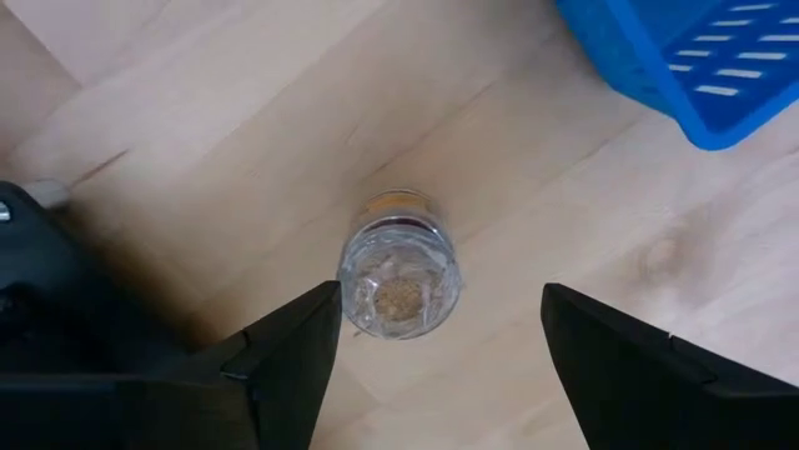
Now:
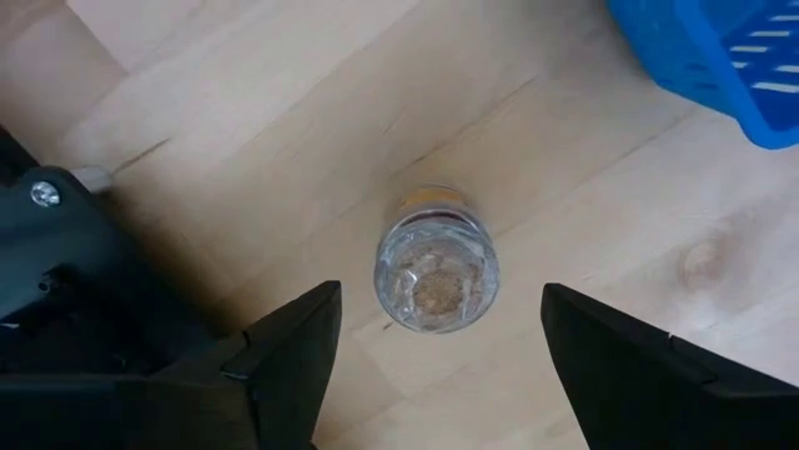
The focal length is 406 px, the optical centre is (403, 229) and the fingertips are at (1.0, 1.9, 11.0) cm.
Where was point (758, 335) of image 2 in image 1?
[719, 328]
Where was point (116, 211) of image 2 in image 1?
[74, 226]
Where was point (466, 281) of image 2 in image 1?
[425, 287]
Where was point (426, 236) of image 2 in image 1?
[386, 244]
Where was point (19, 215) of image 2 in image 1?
out of view
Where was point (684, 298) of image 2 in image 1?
[648, 294]
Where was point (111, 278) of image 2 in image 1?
[70, 294]
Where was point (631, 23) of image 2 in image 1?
[582, 29]
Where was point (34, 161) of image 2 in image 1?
out of view
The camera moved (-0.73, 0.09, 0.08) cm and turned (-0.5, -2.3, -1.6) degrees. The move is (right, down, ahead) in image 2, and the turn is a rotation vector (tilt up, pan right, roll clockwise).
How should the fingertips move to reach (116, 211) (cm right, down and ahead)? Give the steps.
Same point in image 1: (74, 226)
Lens distortion: small, but the shift is too small to rely on once the turn is undone
Estimated depth ≈ 17.6 cm
Right of the camera ≈ -12.6 cm
Down from the camera ≈ -0.8 cm
From the fingertips = (right, down, depth) - fingertips = (-12.6, -0.8, 17.6) - (1.0, 1.9, 11.0) = (-13.6, -2.7, 6.6) cm
Would the fingertips close on that exact spot? no
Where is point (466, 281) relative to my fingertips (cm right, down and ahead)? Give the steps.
Same point in image 1: (425, 287)
Lens distortion: small
With the camera's turn undone = (425, 287) rotated by (0.5, 2.3, 1.6) degrees = (440, 284)
Shift in x = 440 - 466 = -26 px
Pixels from centre = 440 - 403 = 37 px
Depth = (focal length * move right - pixels from centre * move ahead) / shift = (406 * (-0.73) - 37 * 0.08) / (-26) = (-296.38 - 2.96) / (-26) = -299.34 / (-26) = 11.5 cm
Right of the camera = (x - centre x) * depth / focal length = (466 - 403) * 11.5 / 406 = 1.8 cm
Down from the camera = (y - centre y) * depth / focal length = (281 - 229) * 11.5 / 406 = 1.5 cm
From the fingertips = (right, down, depth) - fingertips = (1.8, 1.5, 11.5) - (1.0, 1.9, 11.0) = (0.8, -0.4, 0.5) cm
Would the fingertips close on that exact spot? maybe
